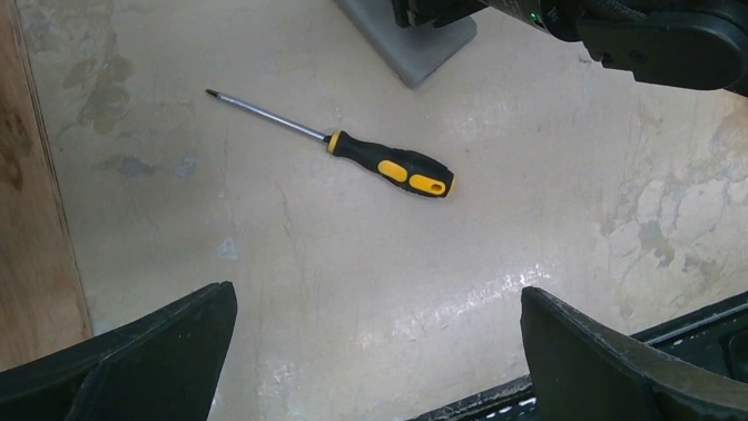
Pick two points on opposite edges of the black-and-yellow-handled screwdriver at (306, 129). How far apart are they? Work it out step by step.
Physical span ≈ 19.8 cm
Endpoints: (209, 90), (451, 187)
Apparent span = √((451 − 209)² + (187 − 90)²) = 261 px
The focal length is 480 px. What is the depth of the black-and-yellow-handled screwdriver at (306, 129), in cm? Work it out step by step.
Depth = focal length × physical span / apparent span = 480 × 19.8 / 261 = 36.4 cm
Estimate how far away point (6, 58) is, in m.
0.32
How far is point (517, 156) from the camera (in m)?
0.41
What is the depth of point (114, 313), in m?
0.35
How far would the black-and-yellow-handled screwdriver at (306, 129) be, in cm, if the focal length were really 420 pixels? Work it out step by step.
Depth = focal length × physical span / apparent span = 420 × 19.8 / 261 = 31.9 cm
